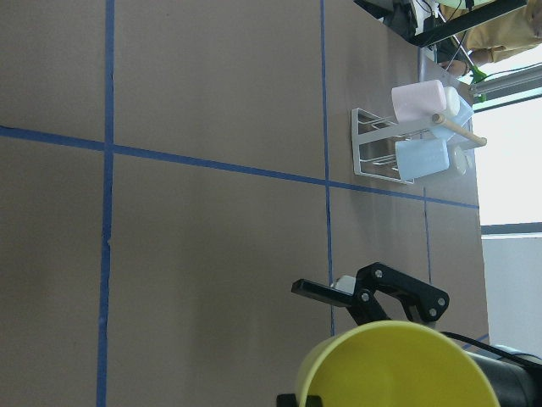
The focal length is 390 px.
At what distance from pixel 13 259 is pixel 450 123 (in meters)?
0.665

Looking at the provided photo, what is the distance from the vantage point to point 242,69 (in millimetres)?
589

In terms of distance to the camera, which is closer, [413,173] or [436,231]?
[413,173]

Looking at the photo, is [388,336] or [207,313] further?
[207,313]

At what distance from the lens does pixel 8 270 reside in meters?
0.358

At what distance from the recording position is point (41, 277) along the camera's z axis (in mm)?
377

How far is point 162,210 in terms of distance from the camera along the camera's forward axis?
1.554ft

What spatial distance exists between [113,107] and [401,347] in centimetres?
38.3

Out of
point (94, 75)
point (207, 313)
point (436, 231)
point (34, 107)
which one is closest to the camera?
point (34, 107)

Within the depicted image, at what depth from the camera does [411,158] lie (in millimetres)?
701

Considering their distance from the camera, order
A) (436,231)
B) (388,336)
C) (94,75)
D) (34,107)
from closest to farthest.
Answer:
(388,336) < (34,107) < (94,75) < (436,231)

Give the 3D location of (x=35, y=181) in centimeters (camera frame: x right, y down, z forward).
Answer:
(-22.8, -2.4, 38.1)

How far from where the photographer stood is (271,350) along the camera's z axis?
1.898ft

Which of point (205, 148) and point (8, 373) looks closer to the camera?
point (8, 373)

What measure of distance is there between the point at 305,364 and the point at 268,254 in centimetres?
38.1

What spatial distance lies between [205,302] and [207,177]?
163 millimetres

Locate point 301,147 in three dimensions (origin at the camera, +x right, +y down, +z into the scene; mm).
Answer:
(50, -100, 668)

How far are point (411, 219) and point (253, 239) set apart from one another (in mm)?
503

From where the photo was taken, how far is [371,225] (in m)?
0.802

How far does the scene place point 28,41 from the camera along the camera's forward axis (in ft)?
1.271

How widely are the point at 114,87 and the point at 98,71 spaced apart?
2.3cm

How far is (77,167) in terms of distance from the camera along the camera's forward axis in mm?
410

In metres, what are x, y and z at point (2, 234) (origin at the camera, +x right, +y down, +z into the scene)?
(-0.245, 0.026, 0.357)
